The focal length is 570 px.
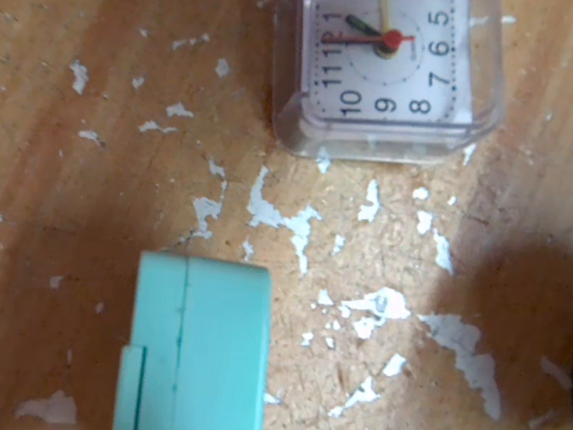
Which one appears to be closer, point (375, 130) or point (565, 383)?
point (375, 130)

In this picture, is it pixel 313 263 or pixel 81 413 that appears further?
pixel 313 263

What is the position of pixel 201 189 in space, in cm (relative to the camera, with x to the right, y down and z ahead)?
(-2.8, -0.8, 19.2)

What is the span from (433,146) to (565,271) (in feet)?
0.24

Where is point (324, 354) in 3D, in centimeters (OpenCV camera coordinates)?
(1.0, 4.2, 20.0)

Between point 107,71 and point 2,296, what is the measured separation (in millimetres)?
79

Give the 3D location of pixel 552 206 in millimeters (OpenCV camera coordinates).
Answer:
(86, -3, 240)

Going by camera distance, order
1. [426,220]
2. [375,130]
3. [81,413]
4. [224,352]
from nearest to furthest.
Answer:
1. [224,352]
2. [81,413]
3. [375,130]
4. [426,220]

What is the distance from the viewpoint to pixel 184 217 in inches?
7.39

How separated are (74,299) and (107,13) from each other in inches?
3.62

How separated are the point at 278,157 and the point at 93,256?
2.79 inches

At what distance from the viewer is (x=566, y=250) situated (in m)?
0.24

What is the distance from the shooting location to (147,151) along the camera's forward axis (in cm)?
18.6

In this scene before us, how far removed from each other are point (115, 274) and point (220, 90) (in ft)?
0.23

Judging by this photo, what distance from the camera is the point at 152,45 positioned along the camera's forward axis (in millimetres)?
191

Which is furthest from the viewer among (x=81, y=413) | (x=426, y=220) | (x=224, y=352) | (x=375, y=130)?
(x=426, y=220)

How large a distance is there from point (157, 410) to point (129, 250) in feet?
0.23

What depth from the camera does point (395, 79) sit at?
7.82 inches

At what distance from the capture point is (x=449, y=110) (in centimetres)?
20.2

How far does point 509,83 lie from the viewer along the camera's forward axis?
0.794 feet

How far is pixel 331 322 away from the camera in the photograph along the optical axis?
0.664ft

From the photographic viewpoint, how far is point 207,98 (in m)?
0.20
